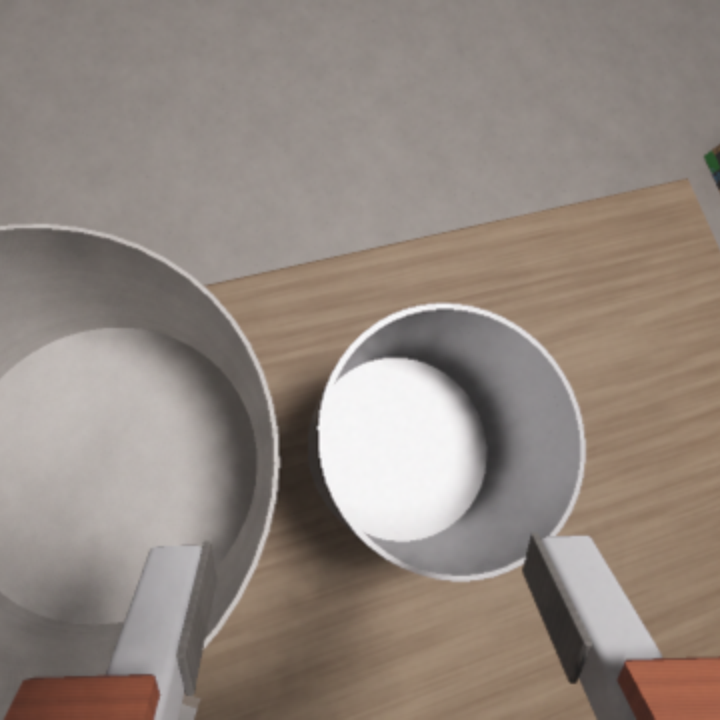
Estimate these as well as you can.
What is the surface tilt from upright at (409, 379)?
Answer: about 90°
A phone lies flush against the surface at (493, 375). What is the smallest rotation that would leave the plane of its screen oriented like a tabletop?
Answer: about 89°
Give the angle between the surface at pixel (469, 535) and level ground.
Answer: about 89°
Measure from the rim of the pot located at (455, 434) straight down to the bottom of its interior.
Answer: about 9.0 cm
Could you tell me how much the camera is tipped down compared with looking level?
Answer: about 74°
